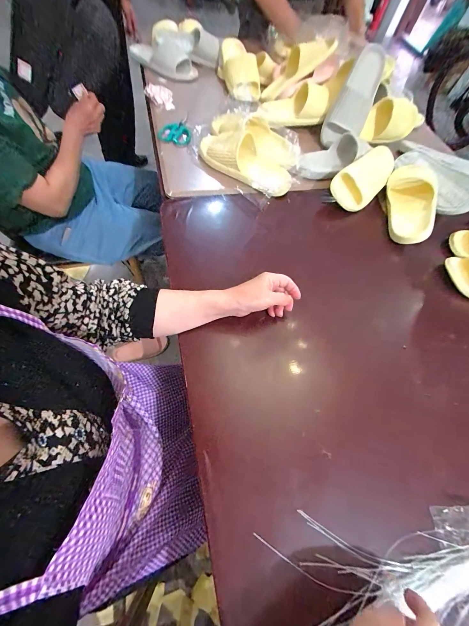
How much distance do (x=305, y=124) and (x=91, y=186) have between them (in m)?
0.741

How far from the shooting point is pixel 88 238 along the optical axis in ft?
2.921

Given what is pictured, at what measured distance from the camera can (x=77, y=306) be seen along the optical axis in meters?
0.336

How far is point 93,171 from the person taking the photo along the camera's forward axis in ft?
2.921

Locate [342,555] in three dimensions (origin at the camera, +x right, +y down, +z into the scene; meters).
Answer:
(0.138, 0.307, 0.323)

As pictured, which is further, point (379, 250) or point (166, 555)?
point (379, 250)

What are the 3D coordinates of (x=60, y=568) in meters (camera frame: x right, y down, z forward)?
(-0.127, 0.187, 0.186)

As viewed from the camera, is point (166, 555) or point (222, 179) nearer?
point (166, 555)

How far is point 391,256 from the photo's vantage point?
2.033ft

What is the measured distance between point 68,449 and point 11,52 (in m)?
0.973

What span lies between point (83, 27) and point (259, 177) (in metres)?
1.484

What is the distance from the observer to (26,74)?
26.36 inches

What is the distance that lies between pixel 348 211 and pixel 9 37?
3.069ft

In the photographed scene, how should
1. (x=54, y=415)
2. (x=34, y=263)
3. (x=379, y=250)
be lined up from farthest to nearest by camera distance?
(x=379, y=250) → (x=34, y=263) → (x=54, y=415)

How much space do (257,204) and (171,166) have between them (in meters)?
0.307

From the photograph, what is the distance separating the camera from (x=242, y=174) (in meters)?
0.637

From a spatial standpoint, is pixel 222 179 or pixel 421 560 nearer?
pixel 421 560

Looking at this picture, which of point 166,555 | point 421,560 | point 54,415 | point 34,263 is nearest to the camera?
point 54,415

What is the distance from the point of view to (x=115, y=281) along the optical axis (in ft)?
1.290

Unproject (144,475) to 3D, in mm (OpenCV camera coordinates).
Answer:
(-158, 285, 447)

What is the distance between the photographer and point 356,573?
31.5 centimetres

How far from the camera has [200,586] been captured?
0.841 meters

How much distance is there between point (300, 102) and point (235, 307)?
0.788 metres
